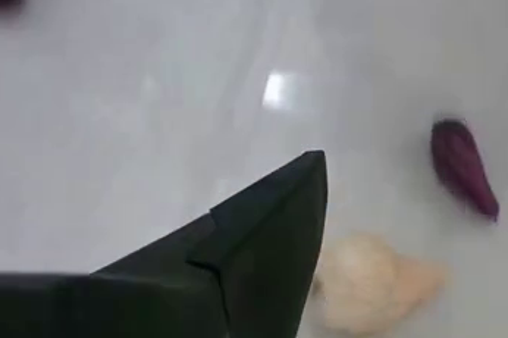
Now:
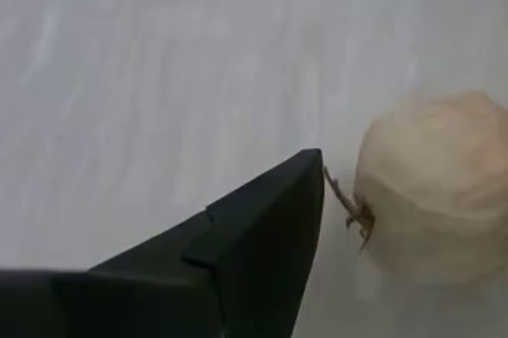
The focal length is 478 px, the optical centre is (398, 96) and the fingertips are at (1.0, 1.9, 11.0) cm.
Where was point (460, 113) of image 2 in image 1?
[370, 243]
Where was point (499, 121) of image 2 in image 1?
[389, 256]
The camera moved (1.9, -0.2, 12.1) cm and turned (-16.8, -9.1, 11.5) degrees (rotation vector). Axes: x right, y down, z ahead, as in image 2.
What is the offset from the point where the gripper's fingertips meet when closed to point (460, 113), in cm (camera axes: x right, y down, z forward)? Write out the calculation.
Same point in image 1: (370, 243)
Lens distortion: small, but there's too little parallax to triangulate reliably
Depth ≈ 10.4 cm
Right of the camera = (x - centre x) * depth / focal length = (460 - 398) * 10.4 / 478 = 1.3 cm
Down from the camera = (y - centre y) * depth / focal length = (113 - 96) * 10.4 / 478 = 0.4 cm
From the fingertips = (right, down, depth) - fingertips = (1.3, 0.4, 10.4) - (1.0, 1.9, 11.0) = (0.3, -1.5, -0.6) cm
Between the fingers? maybe
